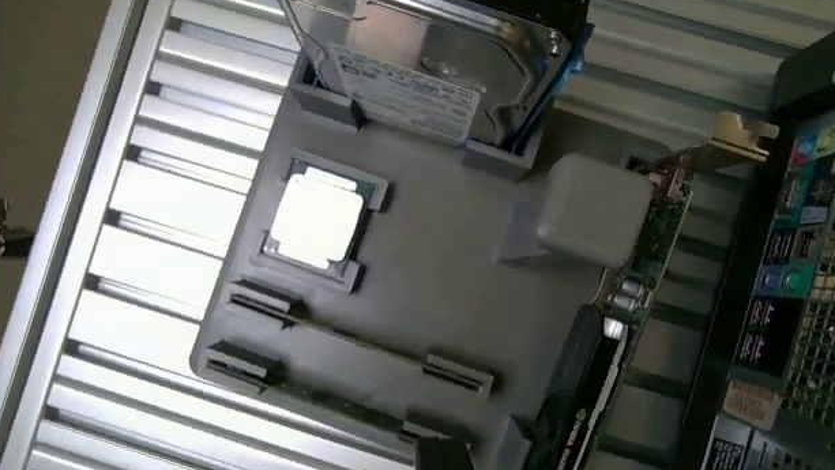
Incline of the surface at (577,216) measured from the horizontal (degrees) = 4
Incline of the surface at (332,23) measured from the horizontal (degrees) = 89
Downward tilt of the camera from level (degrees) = 86
